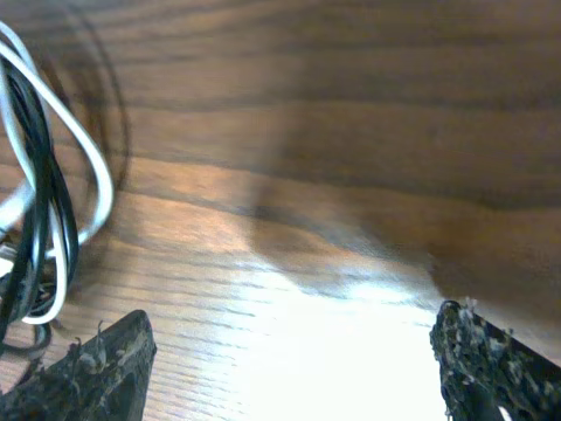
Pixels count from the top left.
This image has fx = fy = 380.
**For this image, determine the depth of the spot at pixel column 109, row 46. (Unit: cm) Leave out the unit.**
14.2

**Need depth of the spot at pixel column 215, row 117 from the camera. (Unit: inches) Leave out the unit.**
5.1

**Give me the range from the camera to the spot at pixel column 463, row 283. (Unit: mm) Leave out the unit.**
107

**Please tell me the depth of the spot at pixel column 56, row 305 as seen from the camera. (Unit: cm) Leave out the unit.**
15.4

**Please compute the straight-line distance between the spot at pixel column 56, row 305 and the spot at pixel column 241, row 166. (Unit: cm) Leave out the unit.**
9.8

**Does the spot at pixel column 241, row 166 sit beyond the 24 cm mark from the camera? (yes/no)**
No.

